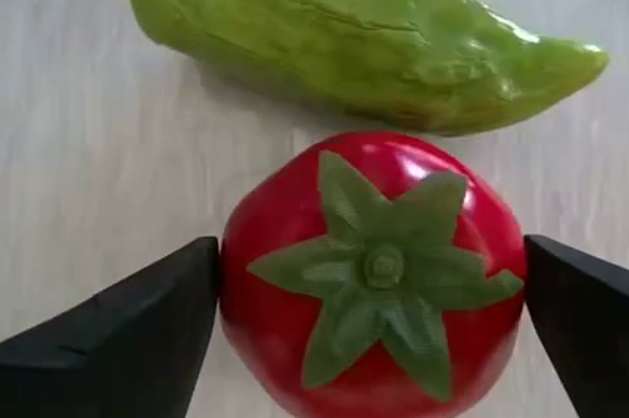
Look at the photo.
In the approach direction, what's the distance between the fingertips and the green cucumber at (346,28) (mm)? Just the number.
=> 29
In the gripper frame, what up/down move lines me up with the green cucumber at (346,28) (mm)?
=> up 48
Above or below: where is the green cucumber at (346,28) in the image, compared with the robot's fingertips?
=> above
